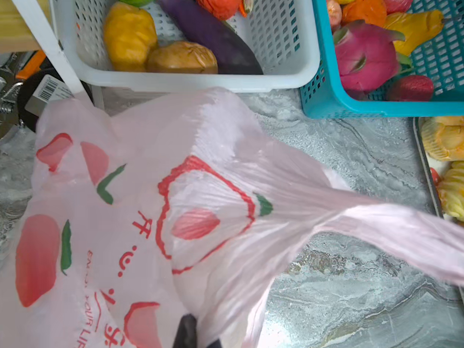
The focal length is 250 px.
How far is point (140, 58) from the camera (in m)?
0.287
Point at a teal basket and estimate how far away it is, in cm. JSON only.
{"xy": [459, 59], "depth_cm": 36.8}
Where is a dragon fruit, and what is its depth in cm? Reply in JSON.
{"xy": [367, 58], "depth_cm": 31.7}
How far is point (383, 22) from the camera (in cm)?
37.8
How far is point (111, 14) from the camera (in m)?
0.286
